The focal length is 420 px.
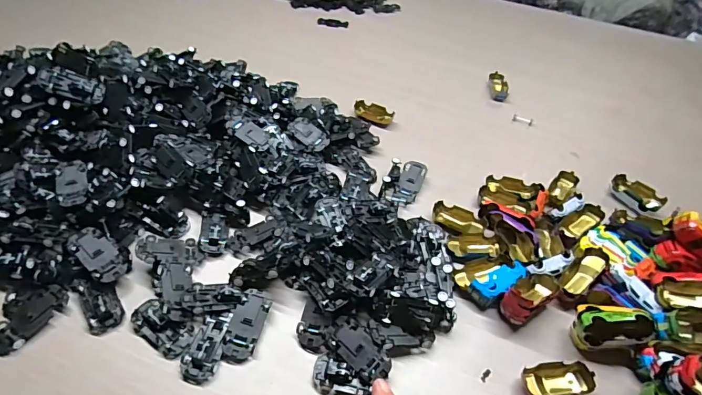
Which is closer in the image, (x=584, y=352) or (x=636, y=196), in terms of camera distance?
(x=584, y=352)

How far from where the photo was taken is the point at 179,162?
0.478 metres

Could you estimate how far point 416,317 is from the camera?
0.385 meters

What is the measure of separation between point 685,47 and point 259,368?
95.7 cm

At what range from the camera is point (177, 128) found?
52.2 cm

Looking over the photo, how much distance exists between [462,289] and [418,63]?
481mm

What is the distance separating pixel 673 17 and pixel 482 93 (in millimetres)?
1824

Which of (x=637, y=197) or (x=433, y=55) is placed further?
(x=433, y=55)

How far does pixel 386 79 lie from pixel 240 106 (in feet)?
0.959

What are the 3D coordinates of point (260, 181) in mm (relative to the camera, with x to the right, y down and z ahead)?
(-106, -19, 488)

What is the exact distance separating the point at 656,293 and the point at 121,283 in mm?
538

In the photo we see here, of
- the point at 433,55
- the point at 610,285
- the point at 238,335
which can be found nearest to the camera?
the point at 238,335

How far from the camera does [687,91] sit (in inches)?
30.51

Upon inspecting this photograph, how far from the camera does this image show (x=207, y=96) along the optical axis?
0.564 m

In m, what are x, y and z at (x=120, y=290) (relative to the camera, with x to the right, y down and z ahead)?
(-0.225, 0.091, 0.407)

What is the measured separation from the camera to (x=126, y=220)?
462 mm

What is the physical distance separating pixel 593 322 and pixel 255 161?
0.388 metres

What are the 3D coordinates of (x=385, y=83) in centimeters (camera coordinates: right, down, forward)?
(6.0, -19.9, 72.9)

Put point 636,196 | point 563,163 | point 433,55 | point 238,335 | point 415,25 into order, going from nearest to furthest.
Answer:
point 238,335, point 636,196, point 563,163, point 433,55, point 415,25

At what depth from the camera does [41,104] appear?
1.572 feet

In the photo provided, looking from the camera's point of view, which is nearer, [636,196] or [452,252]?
[452,252]

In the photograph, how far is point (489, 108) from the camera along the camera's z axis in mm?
694

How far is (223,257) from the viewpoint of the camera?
0.453 metres
